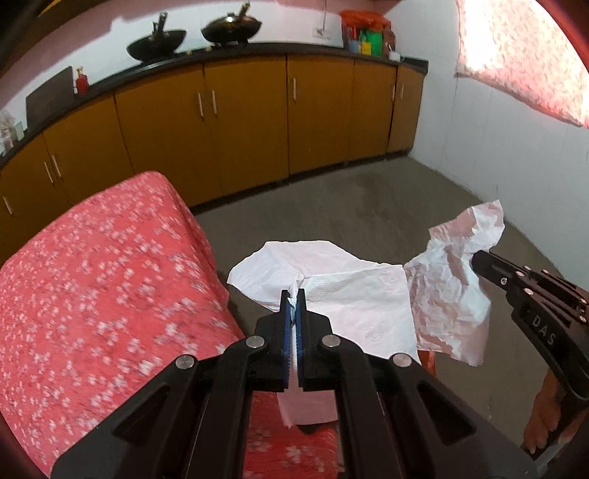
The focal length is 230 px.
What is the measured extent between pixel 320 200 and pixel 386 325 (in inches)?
41.70

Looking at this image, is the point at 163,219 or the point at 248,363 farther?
the point at 163,219

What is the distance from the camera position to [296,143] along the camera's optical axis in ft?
3.63

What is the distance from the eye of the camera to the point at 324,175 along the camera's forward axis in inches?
52.85

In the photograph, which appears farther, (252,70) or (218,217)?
(218,217)

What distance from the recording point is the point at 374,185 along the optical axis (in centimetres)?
127.3

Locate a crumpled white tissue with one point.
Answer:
(449, 295)

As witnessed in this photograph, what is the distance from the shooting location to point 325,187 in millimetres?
1250

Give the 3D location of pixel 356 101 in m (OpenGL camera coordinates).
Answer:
(0.360, 0.792, -1.093)

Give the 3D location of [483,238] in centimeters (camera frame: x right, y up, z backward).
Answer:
(17.5, 0.1, -15.6)

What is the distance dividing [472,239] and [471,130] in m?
1.57

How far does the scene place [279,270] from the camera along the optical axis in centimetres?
14.4

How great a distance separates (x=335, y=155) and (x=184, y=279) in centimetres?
126.8

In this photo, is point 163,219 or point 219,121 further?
point 219,121

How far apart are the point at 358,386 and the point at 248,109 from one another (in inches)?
41.22

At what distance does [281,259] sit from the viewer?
153 millimetres

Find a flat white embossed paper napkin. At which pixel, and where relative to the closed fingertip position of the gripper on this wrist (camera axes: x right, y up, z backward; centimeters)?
(350, 295), offset (3.6, -0.1, -1.0)

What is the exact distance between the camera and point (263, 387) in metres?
0.06

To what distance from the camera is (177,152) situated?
0.83m
